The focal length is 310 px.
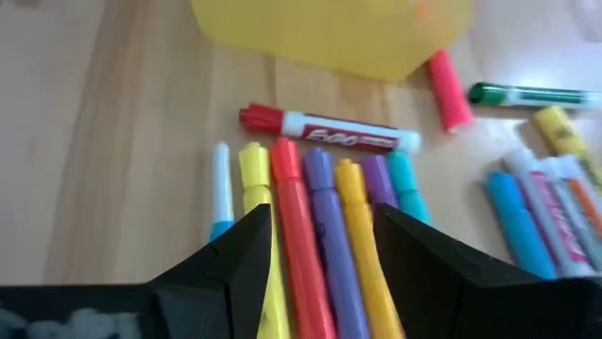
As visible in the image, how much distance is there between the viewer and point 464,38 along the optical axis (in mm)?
278

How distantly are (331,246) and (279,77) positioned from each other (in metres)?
0.123

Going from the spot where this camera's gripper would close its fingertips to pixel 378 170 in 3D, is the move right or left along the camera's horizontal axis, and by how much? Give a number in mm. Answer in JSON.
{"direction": "right", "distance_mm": 38}

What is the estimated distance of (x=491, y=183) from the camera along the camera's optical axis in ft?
0.701

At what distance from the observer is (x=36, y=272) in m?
0.147

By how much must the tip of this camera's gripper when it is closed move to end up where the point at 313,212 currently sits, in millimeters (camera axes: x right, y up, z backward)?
(-3, -6, -68)

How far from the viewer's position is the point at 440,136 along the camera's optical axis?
9.06 inches

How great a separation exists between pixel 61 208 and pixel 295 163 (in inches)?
5.01

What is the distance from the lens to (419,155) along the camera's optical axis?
21.9cm

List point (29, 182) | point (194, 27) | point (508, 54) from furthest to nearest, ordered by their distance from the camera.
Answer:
point (508, 54) → point (194, 27) → point (29, 182)

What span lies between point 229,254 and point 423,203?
153 millimetres

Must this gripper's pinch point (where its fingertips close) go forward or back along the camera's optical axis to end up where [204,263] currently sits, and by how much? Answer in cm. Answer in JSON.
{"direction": "back", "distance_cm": 4.4}

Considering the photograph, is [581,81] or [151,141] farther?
[581,81]

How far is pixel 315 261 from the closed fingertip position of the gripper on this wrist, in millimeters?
62

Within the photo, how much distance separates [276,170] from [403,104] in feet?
0.388

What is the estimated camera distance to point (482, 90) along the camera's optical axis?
0.239 meters

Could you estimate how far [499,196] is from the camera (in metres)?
0.209

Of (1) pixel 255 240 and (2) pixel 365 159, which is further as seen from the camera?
(2) pixel 365 159

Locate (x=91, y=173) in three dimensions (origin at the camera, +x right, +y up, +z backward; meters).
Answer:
(-0.116, -0.002, -0.168)

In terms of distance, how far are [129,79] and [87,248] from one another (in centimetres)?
10.5

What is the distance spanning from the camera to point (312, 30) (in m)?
0.204

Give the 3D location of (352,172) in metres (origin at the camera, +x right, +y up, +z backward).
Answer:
(0.032, -0.002, -0.186)

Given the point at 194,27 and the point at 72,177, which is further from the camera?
the point at 194,27

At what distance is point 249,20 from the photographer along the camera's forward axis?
0.201 meters

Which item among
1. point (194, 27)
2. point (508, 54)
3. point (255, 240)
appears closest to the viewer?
point (255, 240)

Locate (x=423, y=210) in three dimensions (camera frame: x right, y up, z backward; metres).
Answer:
(0.076, -0.025, -0.187)

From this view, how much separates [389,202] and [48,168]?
7.60 inches
